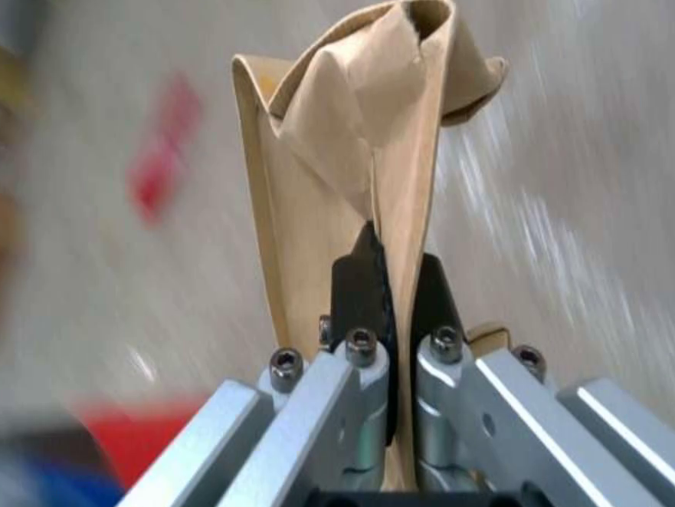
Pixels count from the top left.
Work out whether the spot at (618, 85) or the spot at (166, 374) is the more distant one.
The spot at (166, 374).

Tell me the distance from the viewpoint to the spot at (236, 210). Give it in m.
0.605 meters.

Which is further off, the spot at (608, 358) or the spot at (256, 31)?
The spot at (256, 31).

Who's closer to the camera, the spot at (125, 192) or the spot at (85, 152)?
The spot at (125, 192).

